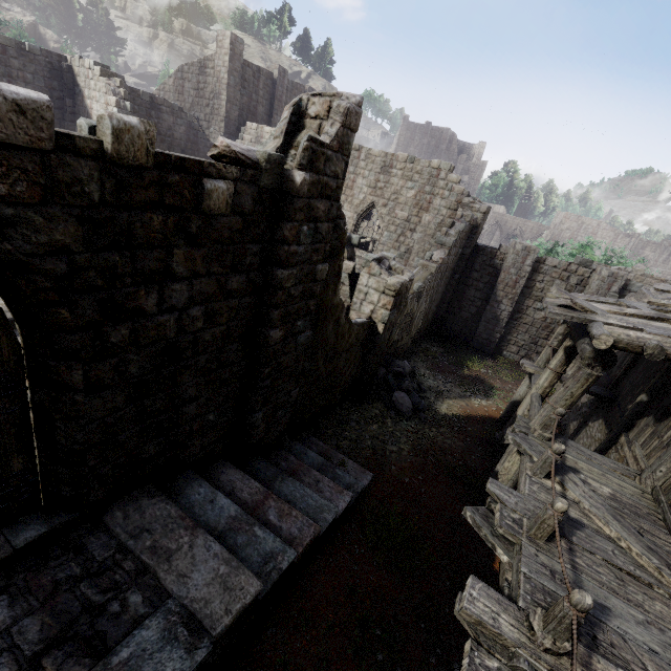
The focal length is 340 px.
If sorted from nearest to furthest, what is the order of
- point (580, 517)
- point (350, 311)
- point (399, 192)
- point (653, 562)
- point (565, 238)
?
point (653, 562) → point (580, 517) → point (350, 311) → point (399, 192) → point (565, 238)

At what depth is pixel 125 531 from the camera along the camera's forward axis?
14.9ft

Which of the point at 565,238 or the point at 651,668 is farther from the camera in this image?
the point at 565,238

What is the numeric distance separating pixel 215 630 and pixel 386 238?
63.4 ft

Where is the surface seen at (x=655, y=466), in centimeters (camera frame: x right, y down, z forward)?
(642, 262, 672)

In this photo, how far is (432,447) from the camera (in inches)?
407

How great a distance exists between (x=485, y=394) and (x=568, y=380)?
7701mm

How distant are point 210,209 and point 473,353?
1821 centimetres

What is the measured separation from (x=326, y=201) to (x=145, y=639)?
6147mm

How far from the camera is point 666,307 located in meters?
9.31

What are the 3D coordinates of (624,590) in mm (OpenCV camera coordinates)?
(3938, 3481, 4574)

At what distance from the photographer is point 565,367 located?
912cm

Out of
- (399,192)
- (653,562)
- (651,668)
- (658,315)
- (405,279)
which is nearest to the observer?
(651,668)

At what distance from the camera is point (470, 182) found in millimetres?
75750

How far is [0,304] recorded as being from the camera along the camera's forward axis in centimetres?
768

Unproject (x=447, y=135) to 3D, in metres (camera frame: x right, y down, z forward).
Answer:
(23.86, -42.68, 71.69)

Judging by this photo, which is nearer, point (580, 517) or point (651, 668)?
point (651, 668)

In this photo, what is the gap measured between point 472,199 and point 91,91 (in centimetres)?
1967

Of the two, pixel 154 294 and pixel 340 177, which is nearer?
pixel 154 294

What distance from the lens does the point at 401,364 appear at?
1355 cm

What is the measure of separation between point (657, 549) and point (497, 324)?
1533cm

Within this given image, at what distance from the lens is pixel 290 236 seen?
16.9 feet

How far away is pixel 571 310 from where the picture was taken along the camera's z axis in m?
7.71
